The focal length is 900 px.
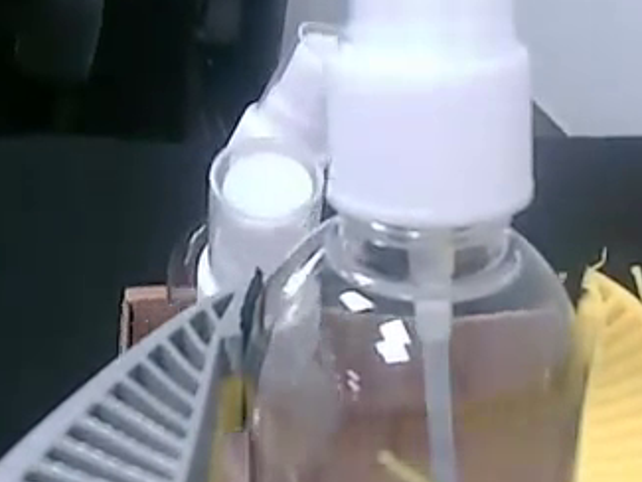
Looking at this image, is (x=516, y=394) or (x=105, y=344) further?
(x=105, y=344)

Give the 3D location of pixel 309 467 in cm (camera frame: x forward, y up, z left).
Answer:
(11.4, -2.7, 0.1)

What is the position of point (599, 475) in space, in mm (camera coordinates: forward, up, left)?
(96, -24, -29)

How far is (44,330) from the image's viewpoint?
33.2 centimetres

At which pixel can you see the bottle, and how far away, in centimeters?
(409,386), 10.7 centimeters

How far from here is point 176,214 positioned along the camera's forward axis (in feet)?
1.32

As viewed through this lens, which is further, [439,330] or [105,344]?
[105,344]

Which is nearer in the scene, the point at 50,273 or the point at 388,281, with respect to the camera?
the point at 388,281

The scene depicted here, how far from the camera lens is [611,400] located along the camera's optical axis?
0.346ft

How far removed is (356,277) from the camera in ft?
0.36

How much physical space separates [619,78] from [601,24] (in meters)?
0.08

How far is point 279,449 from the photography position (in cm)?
11.6

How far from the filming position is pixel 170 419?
0.10 metres

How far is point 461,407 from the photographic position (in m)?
0.11

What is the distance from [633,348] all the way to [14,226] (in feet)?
1.04

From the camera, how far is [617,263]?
0.42 m

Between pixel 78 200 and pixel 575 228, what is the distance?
0.776 feet

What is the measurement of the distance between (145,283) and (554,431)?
26.7cm
